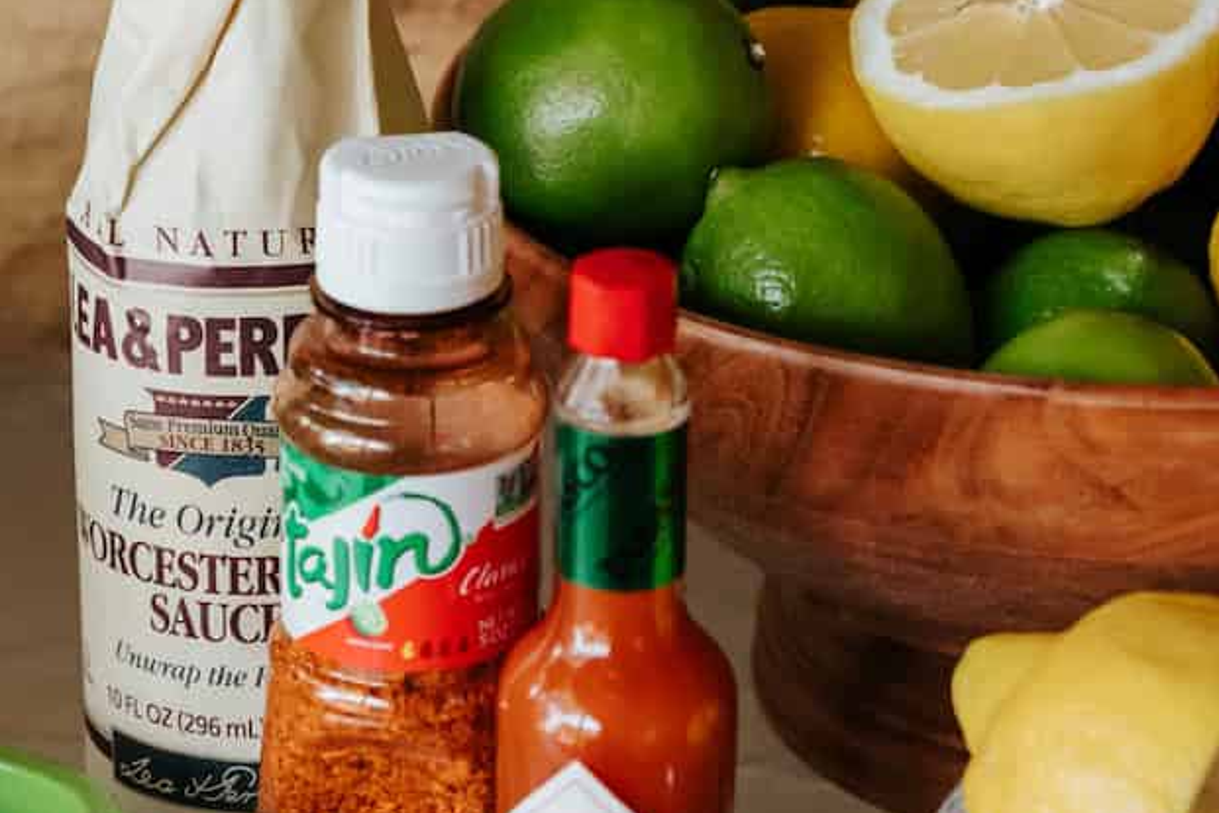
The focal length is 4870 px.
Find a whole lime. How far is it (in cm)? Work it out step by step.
Position in the image: (615, 103)
Edge pixels: (456, 114), (770, 93)
Apparent span = √((770 − 456)² + (114 − 93)²) = 315 px
True span ≈ 5.5 cm
Distance from the camera = focal length × true span / apparent span = 4870 × 5.5 / 315 = 85.0 cm
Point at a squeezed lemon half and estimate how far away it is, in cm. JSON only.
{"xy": [1145, 778], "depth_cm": 73.2}
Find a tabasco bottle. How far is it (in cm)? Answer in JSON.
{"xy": [623, 686], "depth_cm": 77.5}
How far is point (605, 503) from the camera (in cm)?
76.8
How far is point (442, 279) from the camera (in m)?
0.772
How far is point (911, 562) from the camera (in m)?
0.813
